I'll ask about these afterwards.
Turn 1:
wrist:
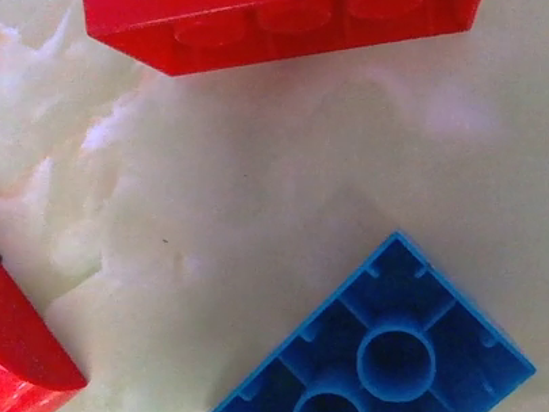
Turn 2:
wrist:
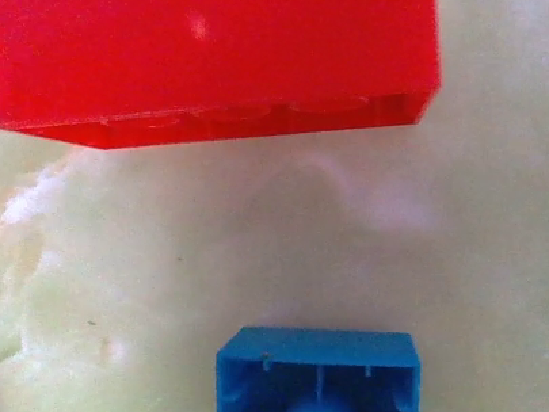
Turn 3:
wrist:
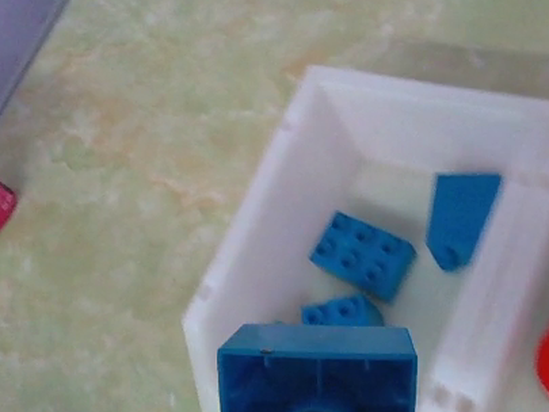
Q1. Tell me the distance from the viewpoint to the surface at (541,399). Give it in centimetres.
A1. About 22.8 cm.

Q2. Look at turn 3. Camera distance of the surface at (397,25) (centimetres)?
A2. About 35.6 cm.

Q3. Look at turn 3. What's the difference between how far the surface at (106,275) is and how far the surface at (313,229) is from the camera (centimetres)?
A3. About 8.4 cm.

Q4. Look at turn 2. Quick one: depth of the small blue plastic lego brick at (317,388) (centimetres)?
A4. About 8.0 cm.

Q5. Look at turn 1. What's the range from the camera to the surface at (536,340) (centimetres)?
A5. About 10.1 cm.

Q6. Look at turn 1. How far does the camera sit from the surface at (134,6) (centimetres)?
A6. About 8.7 cm.

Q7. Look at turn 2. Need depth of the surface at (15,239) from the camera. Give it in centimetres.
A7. About 11.5 cm.

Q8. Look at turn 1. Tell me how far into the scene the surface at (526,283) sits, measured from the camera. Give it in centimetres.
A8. About 10.1 cm.

